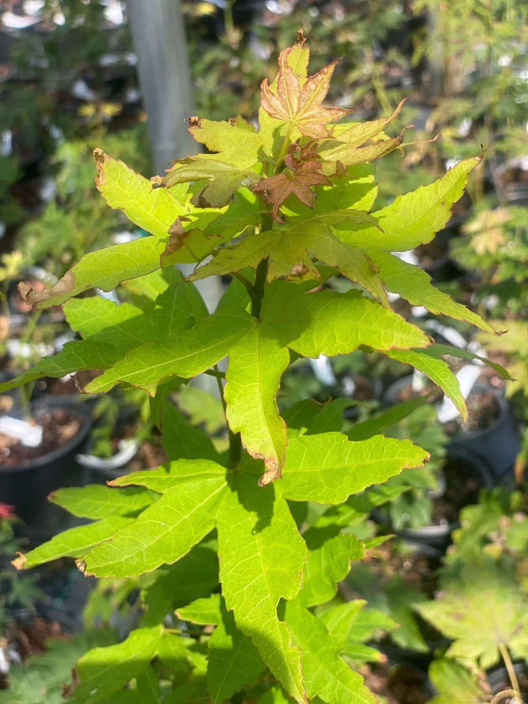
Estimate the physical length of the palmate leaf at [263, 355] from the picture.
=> 10.7 cm
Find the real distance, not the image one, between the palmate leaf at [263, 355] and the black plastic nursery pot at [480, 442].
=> 58.1 cm
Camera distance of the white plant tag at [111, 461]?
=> 85.9 cm
